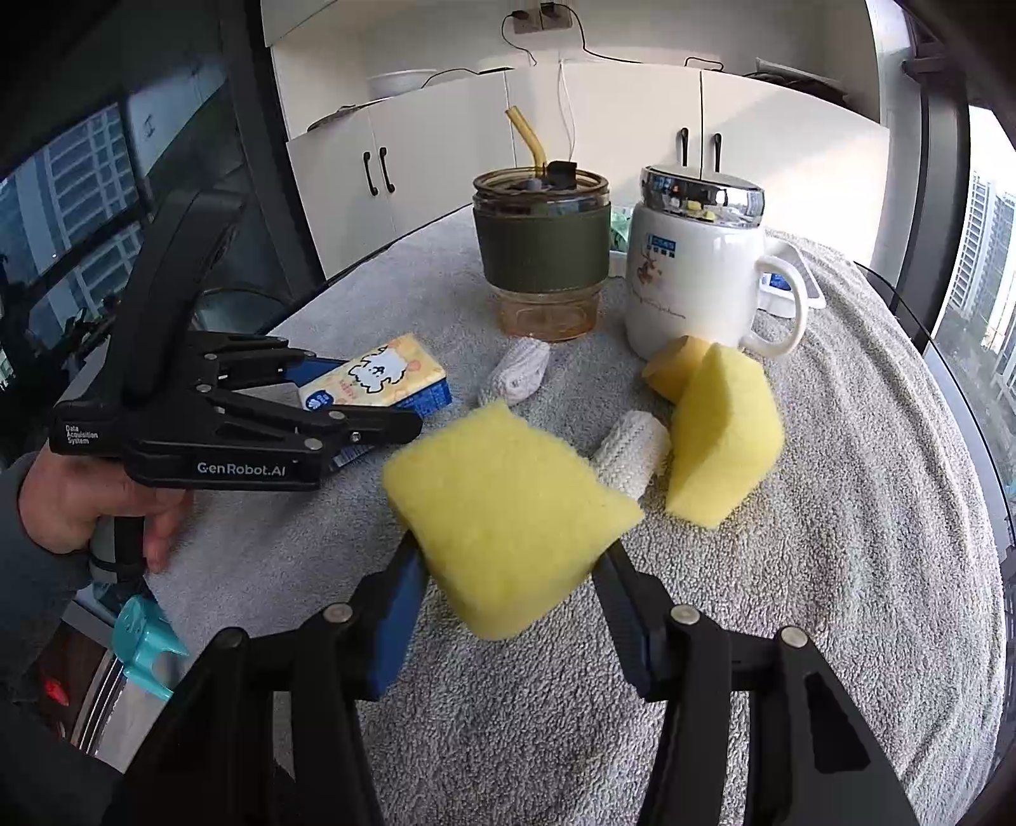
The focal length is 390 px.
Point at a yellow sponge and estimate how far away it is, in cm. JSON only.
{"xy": [509, 514], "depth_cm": 10.2}
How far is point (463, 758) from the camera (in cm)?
10.1
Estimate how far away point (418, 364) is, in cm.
19.3
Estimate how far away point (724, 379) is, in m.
0.136
